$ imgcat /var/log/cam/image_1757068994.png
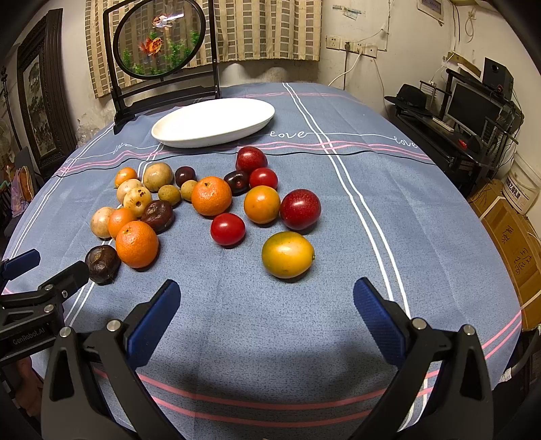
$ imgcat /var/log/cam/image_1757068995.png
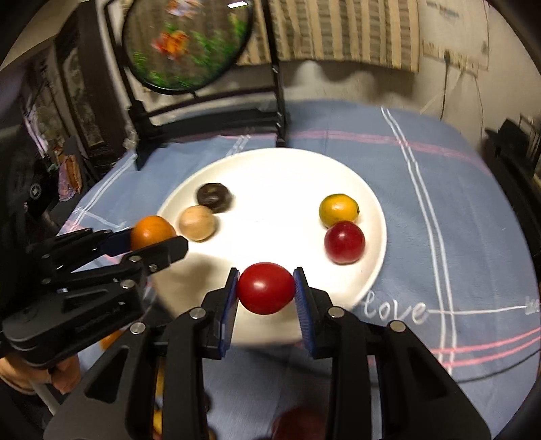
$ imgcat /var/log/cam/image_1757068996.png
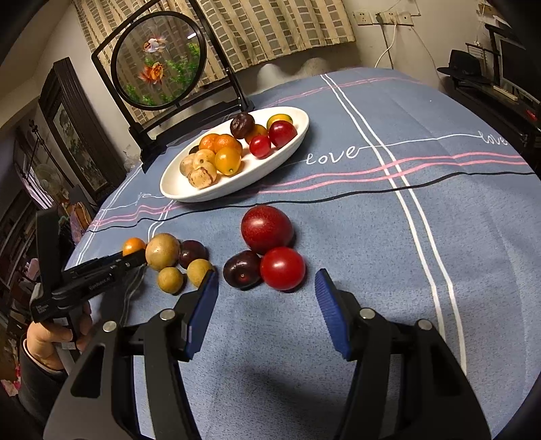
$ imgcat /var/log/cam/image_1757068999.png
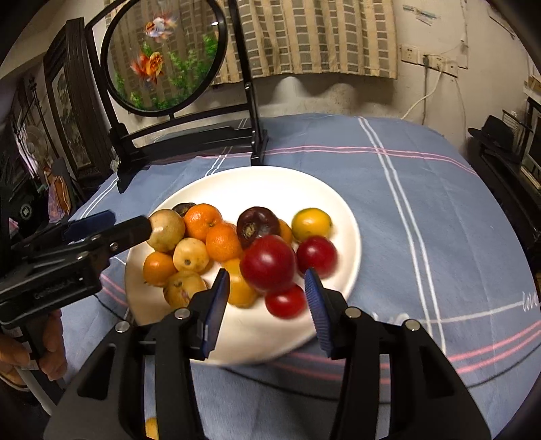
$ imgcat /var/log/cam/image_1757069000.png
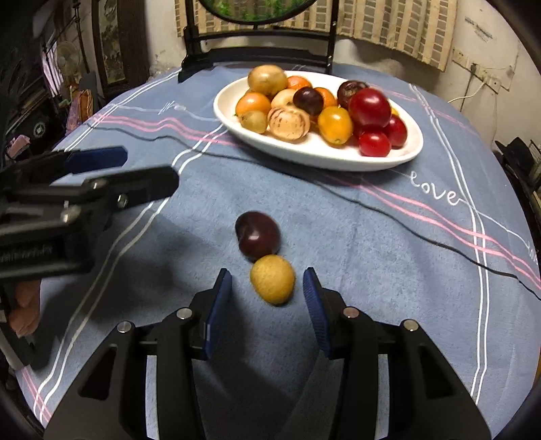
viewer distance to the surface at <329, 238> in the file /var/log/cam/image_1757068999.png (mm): 205
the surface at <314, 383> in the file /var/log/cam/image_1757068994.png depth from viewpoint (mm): 107
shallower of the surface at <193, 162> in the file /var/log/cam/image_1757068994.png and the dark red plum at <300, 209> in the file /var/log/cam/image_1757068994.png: dark red plum at <300, 209> in the file /var/log/cam/image_1757068994.png
